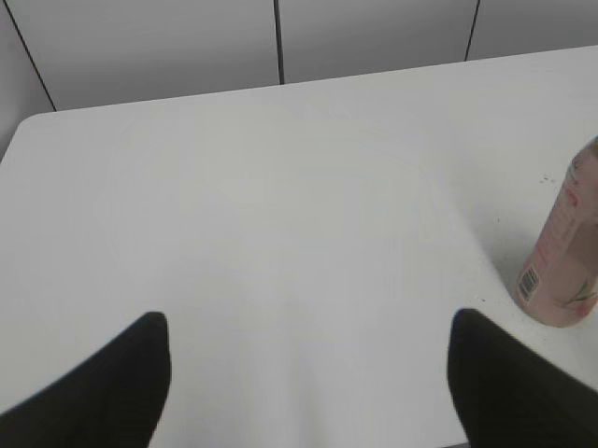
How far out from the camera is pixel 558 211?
33.0cm

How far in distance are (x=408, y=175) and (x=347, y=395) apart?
0.256 m

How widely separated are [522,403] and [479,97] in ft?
1.920

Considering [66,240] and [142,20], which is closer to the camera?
[66,240]

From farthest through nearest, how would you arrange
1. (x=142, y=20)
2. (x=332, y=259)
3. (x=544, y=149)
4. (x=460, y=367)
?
(x=142, y=20) > (x=544, y=149) > (x=332, y=259) > (x=460, y=367)

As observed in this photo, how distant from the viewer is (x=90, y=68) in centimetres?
67.4

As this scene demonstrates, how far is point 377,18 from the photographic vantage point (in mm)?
700

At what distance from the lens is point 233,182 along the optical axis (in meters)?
0.505

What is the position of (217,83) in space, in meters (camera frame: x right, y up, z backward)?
(-0.127, 0.196, -0.721)

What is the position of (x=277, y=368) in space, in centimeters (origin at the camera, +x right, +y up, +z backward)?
(-1.6, -12.1, -34.8)

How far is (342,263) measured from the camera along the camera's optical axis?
419 mm

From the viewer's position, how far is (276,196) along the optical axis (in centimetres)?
48.5

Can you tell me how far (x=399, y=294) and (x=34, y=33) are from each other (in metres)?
0.593

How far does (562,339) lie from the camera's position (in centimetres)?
36.4

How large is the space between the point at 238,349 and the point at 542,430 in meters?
0.301

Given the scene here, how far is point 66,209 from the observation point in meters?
0.480

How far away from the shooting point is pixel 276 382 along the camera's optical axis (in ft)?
1.117

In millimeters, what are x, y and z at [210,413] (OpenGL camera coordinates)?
(-62, -144, -325)

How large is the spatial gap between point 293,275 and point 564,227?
0.214 metres

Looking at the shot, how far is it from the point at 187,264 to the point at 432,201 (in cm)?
25.2

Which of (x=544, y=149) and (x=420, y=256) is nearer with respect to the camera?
(x=420, y=256)

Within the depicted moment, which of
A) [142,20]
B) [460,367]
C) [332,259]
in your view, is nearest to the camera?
[460,367]
